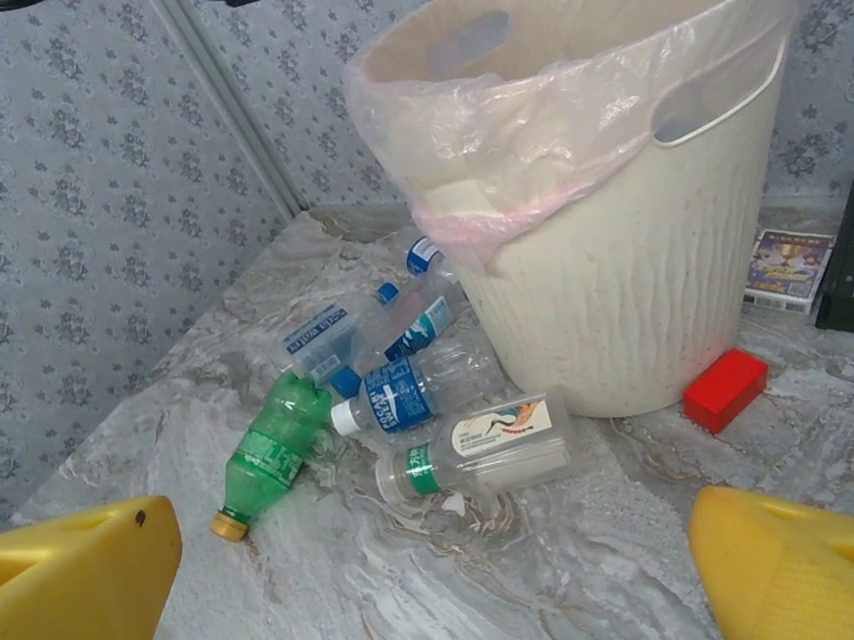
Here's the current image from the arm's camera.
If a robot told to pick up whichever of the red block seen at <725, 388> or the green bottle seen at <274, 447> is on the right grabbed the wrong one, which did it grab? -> the green bottle
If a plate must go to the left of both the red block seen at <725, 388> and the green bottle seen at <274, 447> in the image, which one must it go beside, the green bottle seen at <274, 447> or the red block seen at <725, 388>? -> the green bottle
